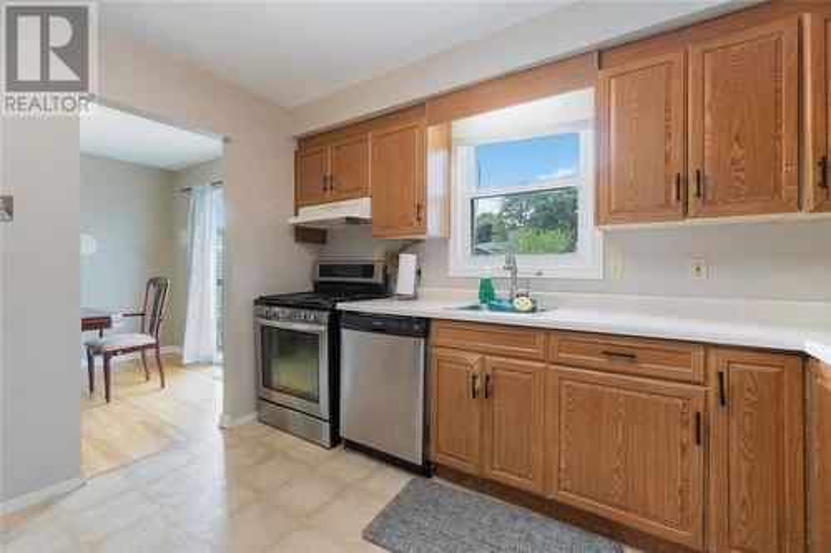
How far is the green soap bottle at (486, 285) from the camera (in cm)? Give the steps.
Edge pixels: (484, 270), (487, 304)
Real size ≈ 21.3 cm
Apparent size = √((487 - 484)² + (304 - 270)²) = 34 px
Focal length ≈ 380 px
Distance from the camera = focal length · real size / apparent size = 380 · 21.3 / 34 = 238.1 cm
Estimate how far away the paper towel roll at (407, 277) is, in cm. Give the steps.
Edge pixels: (410, 253), (404, 296)
Real size ≈ 30.9 cm
Apparent size = √((410 - 404)² + (296 - 253)²) = 43 px
Distance from the camera = focal length · real size / apparent size = 380 · 30.9 / 43 = 273.1 cm
